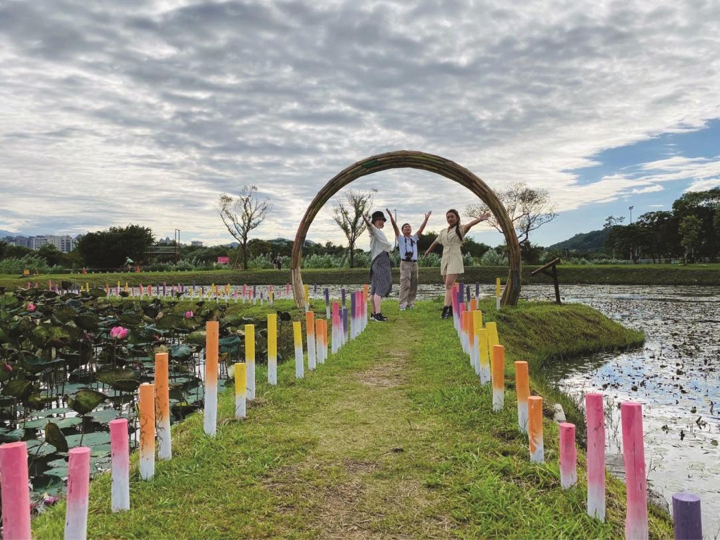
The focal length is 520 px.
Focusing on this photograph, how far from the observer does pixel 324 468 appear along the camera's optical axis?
3.64 m

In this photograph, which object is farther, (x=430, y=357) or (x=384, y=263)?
(x=384, y=263)

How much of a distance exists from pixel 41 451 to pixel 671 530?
485 centimetres

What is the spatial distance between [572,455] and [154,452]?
281 centimetres

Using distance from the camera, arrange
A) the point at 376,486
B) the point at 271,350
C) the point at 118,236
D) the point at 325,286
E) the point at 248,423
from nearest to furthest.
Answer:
the point at 376,486 < the point at 248,423 < the point at 271,350 < the point at 325,286 < the point at 118,236

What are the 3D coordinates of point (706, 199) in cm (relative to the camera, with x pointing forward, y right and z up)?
(5887, 3926, 793)

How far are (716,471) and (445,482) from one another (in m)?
2.86

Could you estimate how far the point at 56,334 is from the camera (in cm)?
657

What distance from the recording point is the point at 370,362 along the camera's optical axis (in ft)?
23.5

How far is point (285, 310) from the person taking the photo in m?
12.4

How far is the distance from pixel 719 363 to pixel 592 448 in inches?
302

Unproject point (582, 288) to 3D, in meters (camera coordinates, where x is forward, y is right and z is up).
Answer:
(26.38, 11.29, -0.92)

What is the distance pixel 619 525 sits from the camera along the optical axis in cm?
295

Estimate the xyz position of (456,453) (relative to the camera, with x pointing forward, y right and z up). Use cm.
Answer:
(384, 72, -136)

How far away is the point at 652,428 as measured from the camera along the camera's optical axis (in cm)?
574

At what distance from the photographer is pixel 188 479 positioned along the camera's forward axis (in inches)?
138

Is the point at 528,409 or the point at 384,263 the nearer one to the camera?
the point at 528,409

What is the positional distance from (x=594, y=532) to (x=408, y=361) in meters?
4.37

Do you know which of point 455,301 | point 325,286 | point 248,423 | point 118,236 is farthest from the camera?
point 118,236

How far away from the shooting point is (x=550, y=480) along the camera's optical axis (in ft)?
11.0

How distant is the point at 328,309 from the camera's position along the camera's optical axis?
10.9 m

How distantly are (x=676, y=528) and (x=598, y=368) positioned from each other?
8001mm

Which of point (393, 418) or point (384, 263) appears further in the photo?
point (384, 263)
